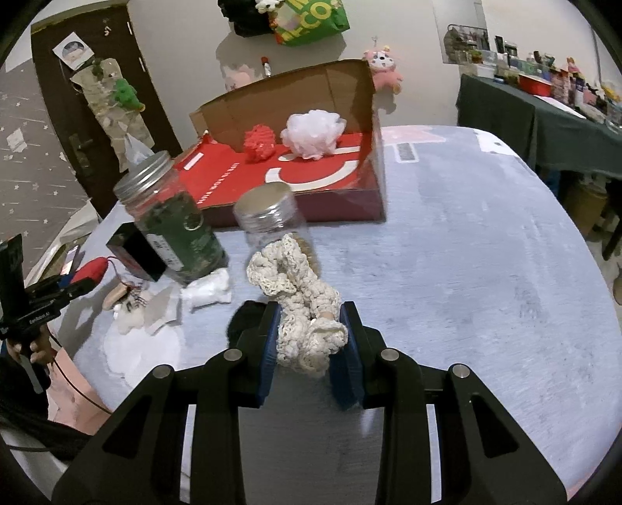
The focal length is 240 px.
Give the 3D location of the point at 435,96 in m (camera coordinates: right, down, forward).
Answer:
(0.657, -0.789, 0.934)

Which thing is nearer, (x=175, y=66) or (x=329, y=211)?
(x=329, y=211)

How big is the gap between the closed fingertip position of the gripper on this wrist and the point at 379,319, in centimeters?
5.2

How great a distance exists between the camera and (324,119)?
0.33m

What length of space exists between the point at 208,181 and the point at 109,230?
0.32 metres

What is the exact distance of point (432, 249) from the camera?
179mm

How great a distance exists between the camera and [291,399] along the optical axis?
126mm

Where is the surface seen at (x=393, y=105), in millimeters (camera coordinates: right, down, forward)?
(448, -750, 1049)

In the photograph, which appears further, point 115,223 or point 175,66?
point 175,66

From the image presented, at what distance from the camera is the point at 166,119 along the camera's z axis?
1314 mm

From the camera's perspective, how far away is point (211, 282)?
19.3 centimetres

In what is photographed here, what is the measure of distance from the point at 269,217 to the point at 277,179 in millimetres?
202

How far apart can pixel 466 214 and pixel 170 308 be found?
290mm

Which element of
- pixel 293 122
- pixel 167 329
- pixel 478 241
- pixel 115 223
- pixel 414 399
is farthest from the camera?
pixel 115 223

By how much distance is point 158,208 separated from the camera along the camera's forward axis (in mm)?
157

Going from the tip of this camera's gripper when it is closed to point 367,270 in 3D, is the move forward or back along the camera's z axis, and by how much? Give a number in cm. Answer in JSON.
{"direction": "forward", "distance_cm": 5.4}

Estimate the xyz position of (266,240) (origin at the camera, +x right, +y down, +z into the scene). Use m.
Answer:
(-0.028, -0.005, 0.154)

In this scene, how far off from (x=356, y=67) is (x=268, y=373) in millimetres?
422

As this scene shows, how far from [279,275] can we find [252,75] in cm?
138.0

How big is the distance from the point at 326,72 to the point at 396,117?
0.97 m

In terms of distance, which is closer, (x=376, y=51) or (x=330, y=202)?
(x=330, y=202)

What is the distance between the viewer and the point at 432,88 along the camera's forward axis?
0.91 m

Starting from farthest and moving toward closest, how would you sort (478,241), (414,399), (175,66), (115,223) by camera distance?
(175,66)
(115,223)
(478,241)
(414,399)

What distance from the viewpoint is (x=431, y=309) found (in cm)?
14.3

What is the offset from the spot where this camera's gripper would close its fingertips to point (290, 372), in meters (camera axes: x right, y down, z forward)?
(-0.013, 0.044, 0.011)

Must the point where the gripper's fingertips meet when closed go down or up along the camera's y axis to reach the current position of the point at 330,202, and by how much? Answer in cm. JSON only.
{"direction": "up", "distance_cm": 7.6}

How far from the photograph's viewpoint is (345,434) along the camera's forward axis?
0.10 metres
